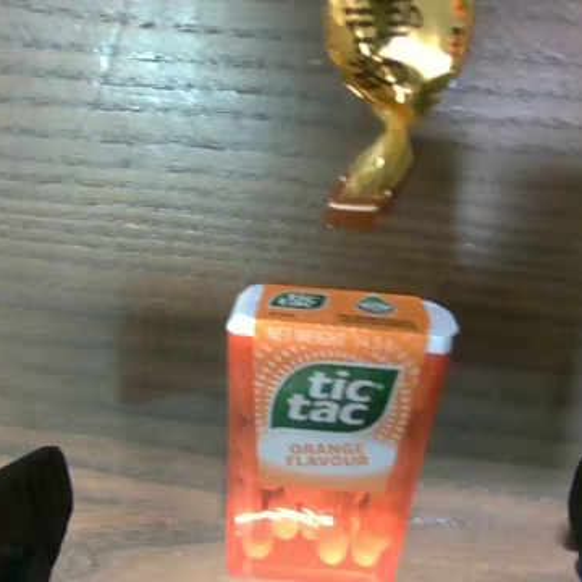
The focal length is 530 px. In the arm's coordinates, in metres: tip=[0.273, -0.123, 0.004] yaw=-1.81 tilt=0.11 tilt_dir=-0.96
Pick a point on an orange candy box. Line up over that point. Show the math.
Orange candy box: at (338, 430)
Going straight down, the gripper lands at: (310, 486)
Error right in the picture: about 0.005 m
Error up in the picture: about 0.014 m
Picture right, in the arm's axes = (cos(yaw), sin(yaw)) = (cos(-1.81), sin(-1.81)) = (-0.237, -0.972)
Picture up, in the arm's axes = (-sin(yaw), cos(yaw)) = (0.972, -0.237)
Move = error right * picture right + error up * picture up = 0.005 * (-0.237, -0.972) + 0.014 * (0.972, -0.237) = (0.012, -0.008) m
Target = tip + move = (0.273, -0.123) + (0.012, -0.008) = (0.285, -0.131) m
Length of the move = sqrt(0.012^2 + (-0.008)^2) = 0.014 m
Lined up to begin with (within 0.02 m)? 0.014 < 0.02, so yes
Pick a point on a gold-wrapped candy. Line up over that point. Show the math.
Gold-wrapped candy: at (393, 49)
Going straight down, the gripper lands at: (310, 486)
Error right in the picture: about 0.012 m
Error up in the picture: about 0.073 m
Picture right, in the arm's axes = (cos(yaw), sin(yaw)) = (cos(-1.81), sin(-1.81)) = (-0.237, -0.972)
Picture up, in the arm's axes = (-sin(yaw), cos(yaw)) = (0.972, -0.237)
Move = error right * picture right + error up * picture up = 0.012 * (-0.237, -0.972) + 0.073 * (0.972, -0.237) = (0.068, -0.029) m
Target = tip + move = (0.273, -0.123) + (0.068, -0.029) = (0.341, -0.152) m
Length of the move = sqrt(0.068^2 + (-0.029)^2) = 0.074 m
Lined up to begin with (within 0.02 m)? 0.074 >= 0.02, so no
